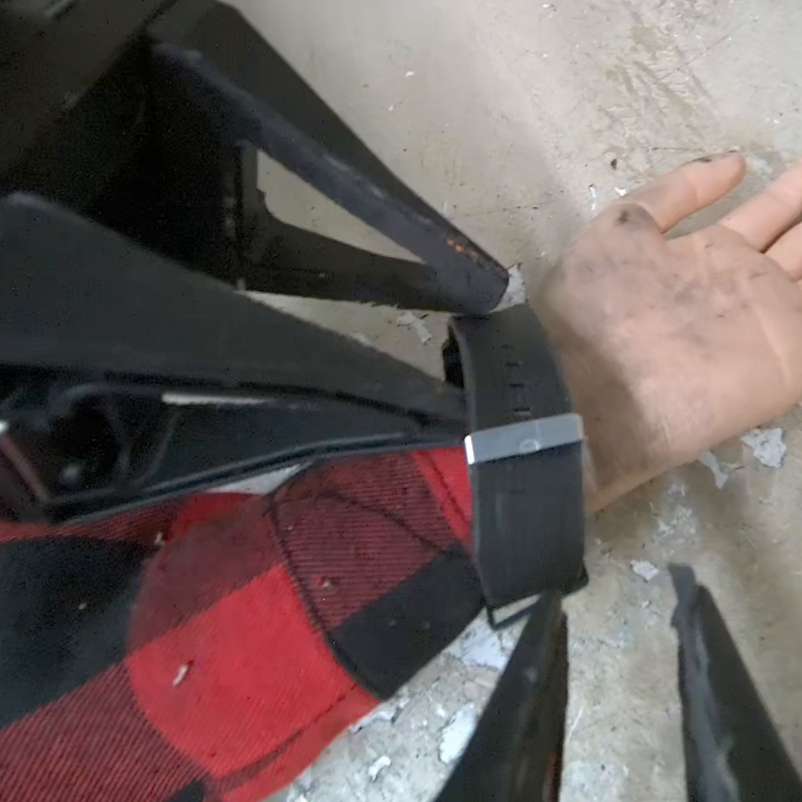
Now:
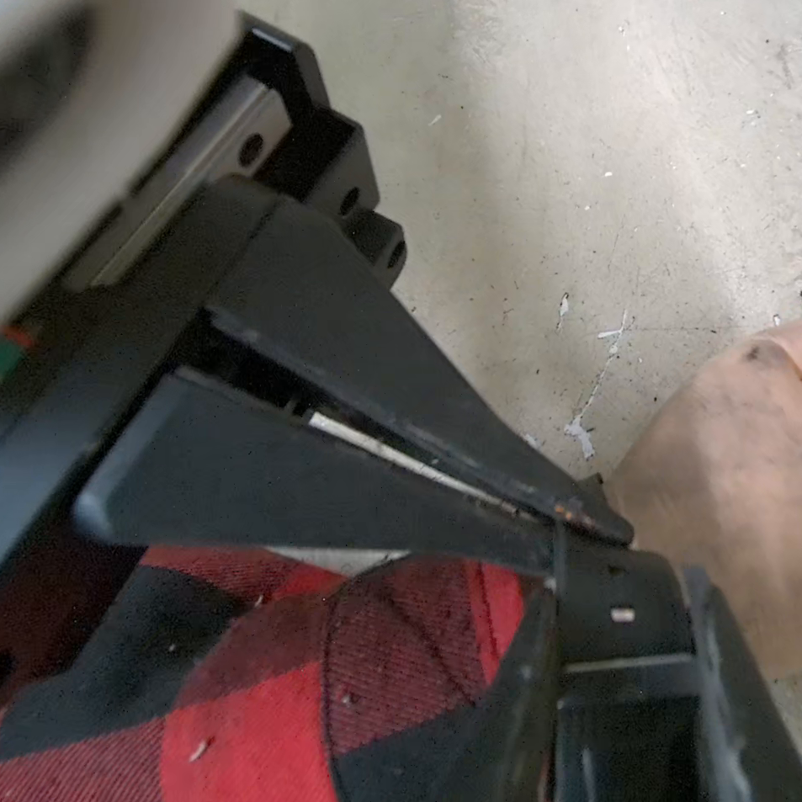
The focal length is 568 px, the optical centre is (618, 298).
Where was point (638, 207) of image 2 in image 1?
[445, 102]
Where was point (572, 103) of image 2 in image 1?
[361, 6]
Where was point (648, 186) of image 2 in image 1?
[453, 82]
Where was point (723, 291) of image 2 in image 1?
[539, 170]
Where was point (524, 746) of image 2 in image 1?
on the gripper
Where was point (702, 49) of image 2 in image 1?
out of view
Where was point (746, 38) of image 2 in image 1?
out of view
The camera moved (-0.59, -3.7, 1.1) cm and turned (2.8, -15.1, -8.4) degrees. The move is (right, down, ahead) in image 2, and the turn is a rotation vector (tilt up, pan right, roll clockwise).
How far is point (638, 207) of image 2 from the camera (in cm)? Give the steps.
Same point in image 1: (445, 102)
Lens distortion: small, but non-square pixels can throw off triangulation
Depth ≈ 26.5 cm
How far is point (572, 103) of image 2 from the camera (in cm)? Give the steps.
Same point in image 1: (361, 6)
Lens distortion: small, but non-square pixels can throw off triangulation
Depth ≈ 30.0 cm
